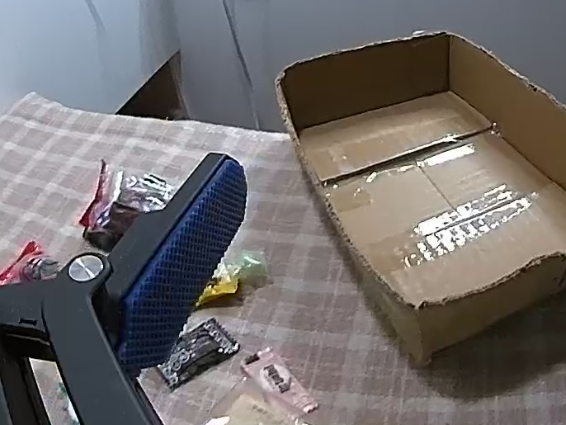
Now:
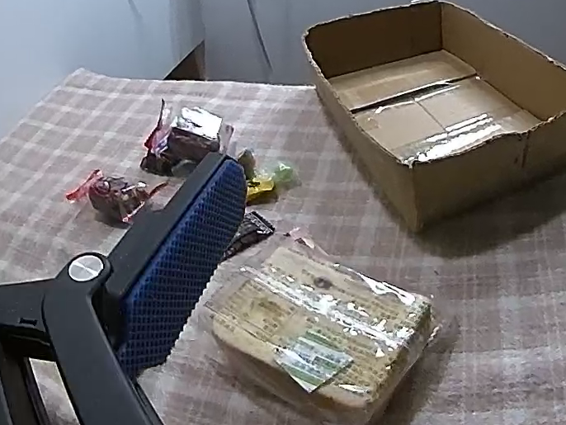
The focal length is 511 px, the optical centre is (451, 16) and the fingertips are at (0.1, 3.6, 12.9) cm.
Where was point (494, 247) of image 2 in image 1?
[522, 383]
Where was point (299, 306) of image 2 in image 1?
out of view
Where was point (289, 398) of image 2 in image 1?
out of view
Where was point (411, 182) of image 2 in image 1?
[416, 316]
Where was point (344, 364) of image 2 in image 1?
out of view
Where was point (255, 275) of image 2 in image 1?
out of view
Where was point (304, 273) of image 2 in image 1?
out of view
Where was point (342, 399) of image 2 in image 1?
out of view
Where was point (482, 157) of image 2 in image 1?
[512, 285]
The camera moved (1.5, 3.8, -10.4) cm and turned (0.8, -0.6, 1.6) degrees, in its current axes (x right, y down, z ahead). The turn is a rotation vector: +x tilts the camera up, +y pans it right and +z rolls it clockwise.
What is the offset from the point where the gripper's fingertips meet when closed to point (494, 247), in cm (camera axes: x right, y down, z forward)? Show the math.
Same point in image 1: (522, 383)
Lens distortion: too large to triangulate
Estimated depth ~ 30.9 cm
Right of the camera ~ 2.8 cm
Down from the camera ~ 15.1 cm
From the fingertips = (right, down, depth) - fingertips = (2.8, 15.1, 30.9) - (0.1, 3.6, 12.9) = (2.7, 11.5, 18.0) cm
Between the fingers? no
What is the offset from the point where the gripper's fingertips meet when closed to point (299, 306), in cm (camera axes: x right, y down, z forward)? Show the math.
Same point in image 1: out of view, so can't triangulate
Estimated depth ~ 22.8 cm
Right of the camera ~ -8.0 cm
Down from the camera ~ 15.2 cm
From the fingertips = (right, down, depth) - fingertips = (-8.0, 15.2, 22.8) - (0.1, 3.6, 12.9) = (-8.1, 11.6, 9.9) cm
Between the fingers? no
